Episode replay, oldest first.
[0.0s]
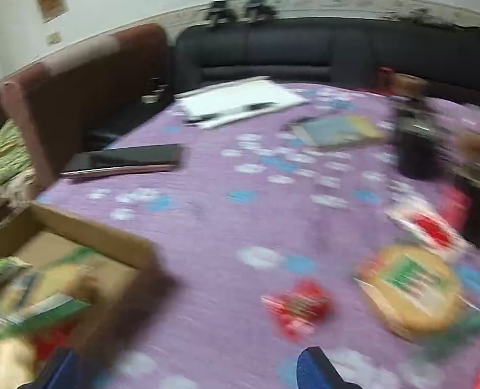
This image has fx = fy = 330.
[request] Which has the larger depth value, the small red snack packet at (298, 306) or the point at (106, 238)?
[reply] The point at (106, 238).
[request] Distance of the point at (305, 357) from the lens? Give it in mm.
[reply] About 102 mm.
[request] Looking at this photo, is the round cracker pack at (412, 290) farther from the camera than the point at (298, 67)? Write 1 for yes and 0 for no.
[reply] 0
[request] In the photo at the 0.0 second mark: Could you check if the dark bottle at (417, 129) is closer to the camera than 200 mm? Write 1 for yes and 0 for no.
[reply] 0
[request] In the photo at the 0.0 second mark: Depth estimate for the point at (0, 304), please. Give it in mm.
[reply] About 233 mm.
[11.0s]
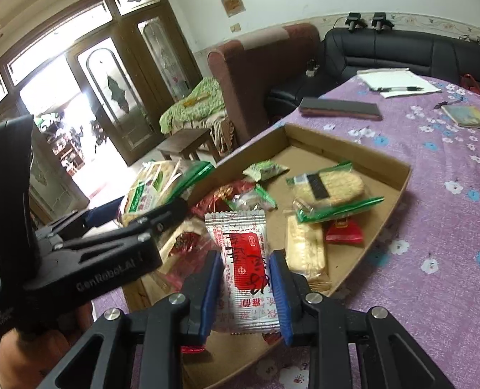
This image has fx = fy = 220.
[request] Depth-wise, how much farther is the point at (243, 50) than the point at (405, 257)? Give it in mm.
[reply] About 941 mm.
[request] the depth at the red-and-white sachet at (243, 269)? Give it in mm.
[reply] About 110 mm.
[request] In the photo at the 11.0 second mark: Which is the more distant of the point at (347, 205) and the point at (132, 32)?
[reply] The point at (132, 32).
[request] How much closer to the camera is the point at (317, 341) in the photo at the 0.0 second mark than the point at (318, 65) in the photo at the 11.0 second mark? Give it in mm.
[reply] 1162 mm.
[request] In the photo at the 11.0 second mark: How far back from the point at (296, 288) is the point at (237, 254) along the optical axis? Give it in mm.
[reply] About 32 mm.
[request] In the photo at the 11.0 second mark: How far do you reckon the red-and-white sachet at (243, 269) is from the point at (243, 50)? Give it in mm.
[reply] About 1329 mm.
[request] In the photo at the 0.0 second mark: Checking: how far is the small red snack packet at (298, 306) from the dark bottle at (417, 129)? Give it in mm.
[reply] About 243 mm.
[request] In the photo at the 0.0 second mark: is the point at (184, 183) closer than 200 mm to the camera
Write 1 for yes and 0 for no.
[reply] 0
